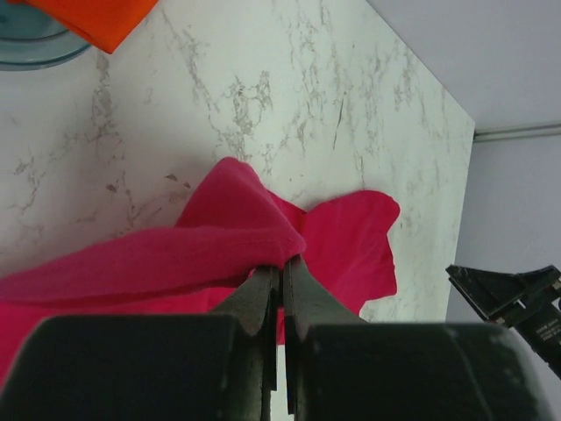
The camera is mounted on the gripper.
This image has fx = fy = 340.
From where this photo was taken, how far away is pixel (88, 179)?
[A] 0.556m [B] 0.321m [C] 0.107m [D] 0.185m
B
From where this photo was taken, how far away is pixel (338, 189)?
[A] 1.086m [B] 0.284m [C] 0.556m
C
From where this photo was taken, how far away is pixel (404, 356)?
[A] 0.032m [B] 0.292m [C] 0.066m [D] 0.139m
A
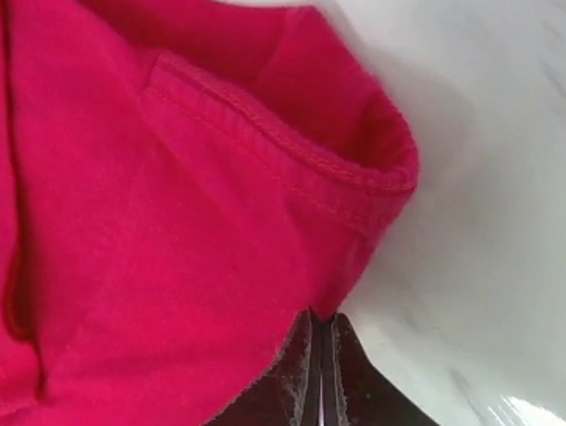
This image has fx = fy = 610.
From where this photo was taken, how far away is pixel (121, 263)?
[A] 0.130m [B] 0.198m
B
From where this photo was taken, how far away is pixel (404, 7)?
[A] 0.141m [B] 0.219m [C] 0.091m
A
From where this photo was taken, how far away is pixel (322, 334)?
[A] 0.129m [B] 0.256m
A
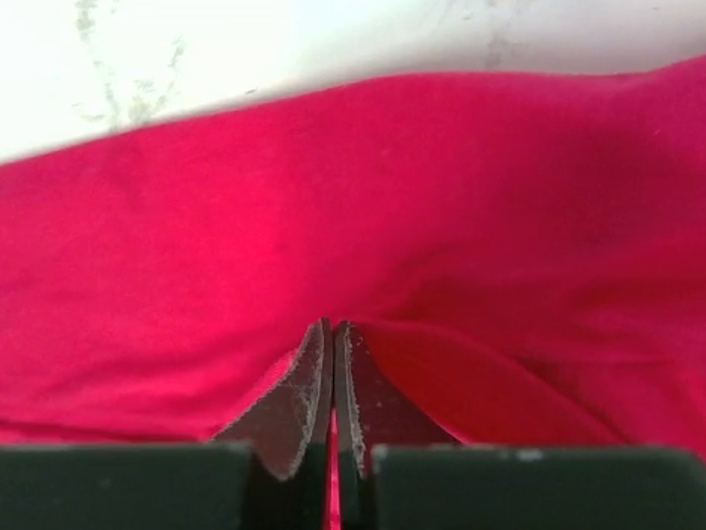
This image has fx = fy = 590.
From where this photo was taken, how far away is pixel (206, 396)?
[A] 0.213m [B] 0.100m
A
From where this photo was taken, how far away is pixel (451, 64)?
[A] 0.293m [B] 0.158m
B
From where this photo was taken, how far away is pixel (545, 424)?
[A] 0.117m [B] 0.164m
B
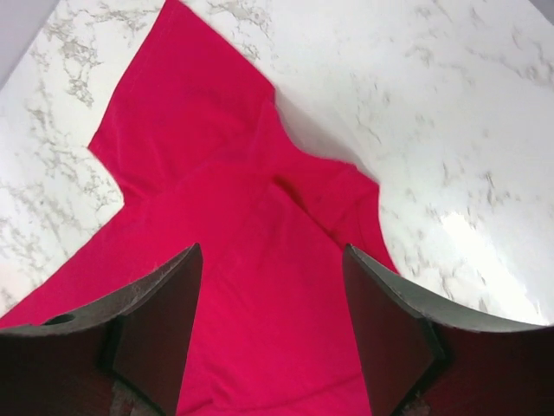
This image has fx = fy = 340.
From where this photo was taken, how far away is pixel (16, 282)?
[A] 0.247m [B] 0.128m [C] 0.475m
C
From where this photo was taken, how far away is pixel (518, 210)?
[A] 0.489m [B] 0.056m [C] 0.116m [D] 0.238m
D
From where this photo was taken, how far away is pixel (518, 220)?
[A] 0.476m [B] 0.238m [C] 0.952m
B
